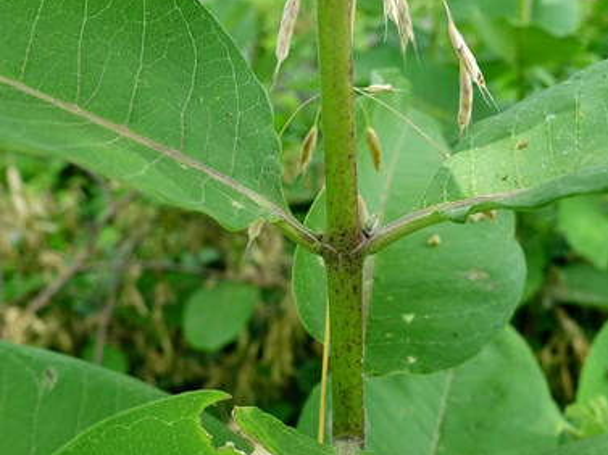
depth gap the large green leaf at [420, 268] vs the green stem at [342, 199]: 70 millimeters
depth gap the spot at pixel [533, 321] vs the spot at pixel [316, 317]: 275 millimeters
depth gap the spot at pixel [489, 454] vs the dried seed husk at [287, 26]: 79 millimeters
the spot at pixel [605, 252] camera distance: 577 millimeters
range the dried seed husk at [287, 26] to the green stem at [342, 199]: 49 millimeters
